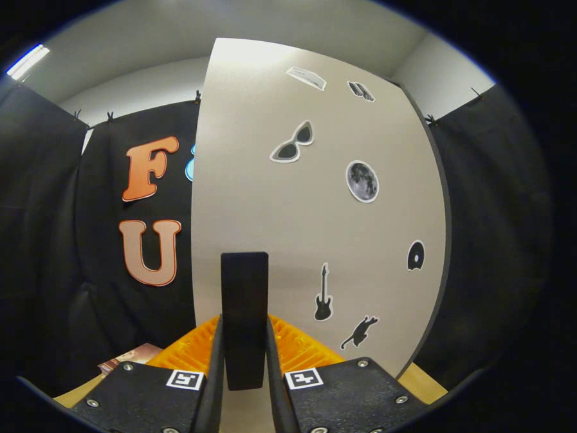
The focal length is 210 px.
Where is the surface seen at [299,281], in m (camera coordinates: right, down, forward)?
(0.012, 0.069, 0.188)

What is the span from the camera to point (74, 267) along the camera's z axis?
0.498 m

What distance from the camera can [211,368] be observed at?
7.0 cm

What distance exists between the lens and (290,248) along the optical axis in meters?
0.188

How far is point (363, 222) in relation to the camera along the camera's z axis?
0.217 metres

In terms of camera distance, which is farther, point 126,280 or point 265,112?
point 126,280

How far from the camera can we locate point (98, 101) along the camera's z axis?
745mm

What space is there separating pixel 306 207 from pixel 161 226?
2.199 ft

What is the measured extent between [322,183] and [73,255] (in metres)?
0.978

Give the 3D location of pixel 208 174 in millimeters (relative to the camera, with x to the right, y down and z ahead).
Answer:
(-68, -43, 169)

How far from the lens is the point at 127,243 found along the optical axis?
65.1 cm

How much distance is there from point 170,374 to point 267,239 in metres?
0.141

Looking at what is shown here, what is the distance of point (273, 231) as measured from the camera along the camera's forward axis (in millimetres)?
184

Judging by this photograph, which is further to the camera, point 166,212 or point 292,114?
point 166,212

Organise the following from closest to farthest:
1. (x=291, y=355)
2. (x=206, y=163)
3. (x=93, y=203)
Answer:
(x=291, y=355) → (x=206, y=163) → (x=93, y=203)

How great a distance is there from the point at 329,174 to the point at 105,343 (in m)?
1.104

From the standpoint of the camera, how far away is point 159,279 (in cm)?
64.4
